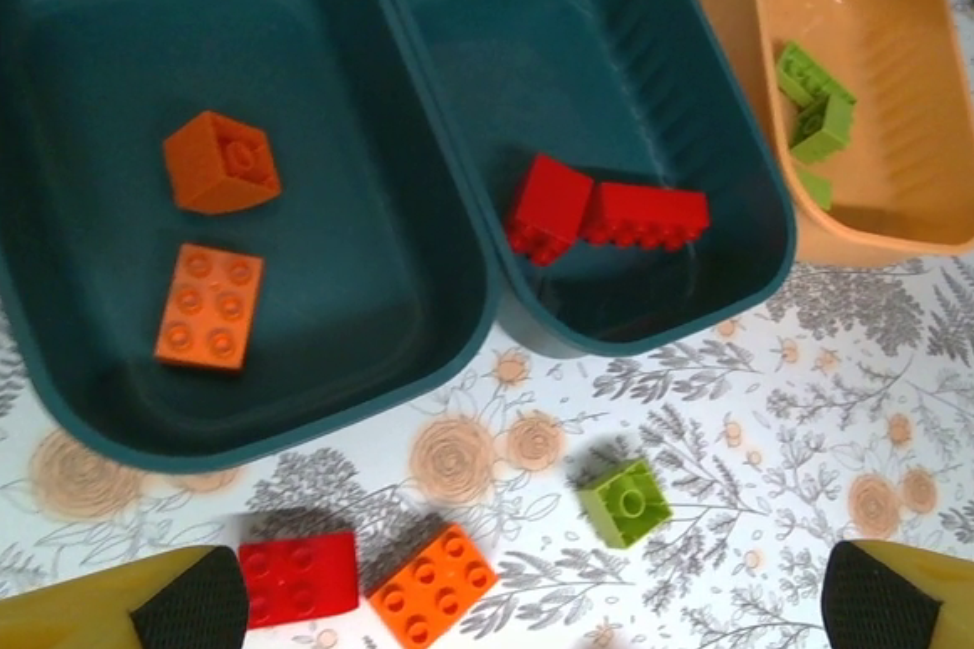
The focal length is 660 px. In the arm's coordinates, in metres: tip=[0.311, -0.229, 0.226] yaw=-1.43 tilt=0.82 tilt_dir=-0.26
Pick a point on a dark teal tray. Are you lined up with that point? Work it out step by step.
Dark teal tray: at (79, 384)
Where the gripper would land if lowered vertically: (352, 545)
Offset right in the image ≈ -0.101 m
Offset up in the image ≈ 0.057 m
Image right, in the arm's axes = (cos(yaw), sin(yaw)) = (cos(-1.43), sin(-1.43)) = (0.140, -0.990)
Image up, in the arm's axes = (-sin(yaw), cos(yaw)) = (0.990, 0.140)
Move = offset right × image right + offset up × image up = -0.101 × (0.140, -0.990) + 0.057 × (0.990, 0.140) = (0.042, 0.108) m
New position = tip + move = (0.311, -0.229) + (0.042, 0.108) = (0.353, -0.121) m
Distance to move = √(0.042² + 0.108²) = 0.116 m
Lined up (within 0.02 m)? 0.116 ≥ 0.02, so no
